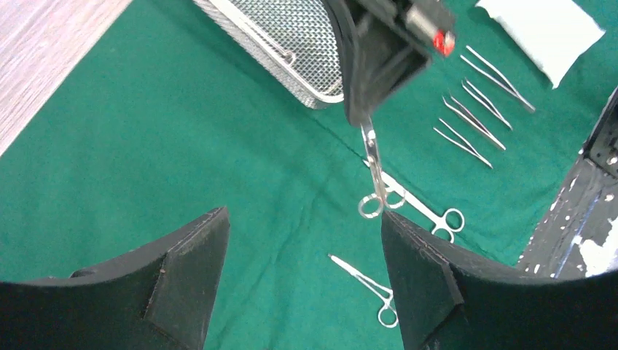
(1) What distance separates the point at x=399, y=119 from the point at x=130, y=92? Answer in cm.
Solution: The distance from the point at x=399, y=119 to the point at x=130, y=92 is 32.8 centimeters.
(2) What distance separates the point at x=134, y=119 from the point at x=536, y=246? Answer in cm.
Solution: The distance from the point at x=134, y=119 to the point at x=536, y=246 is 54.9 centimeters.
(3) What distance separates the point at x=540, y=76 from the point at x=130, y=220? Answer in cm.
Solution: The distance from the point at x=540, y=76 to the point at x=130, y=220 is 57.9 centimeters.
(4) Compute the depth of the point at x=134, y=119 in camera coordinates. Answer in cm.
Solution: The range from the camera to the point at x=134, y=119 is 35.6 centimeters.
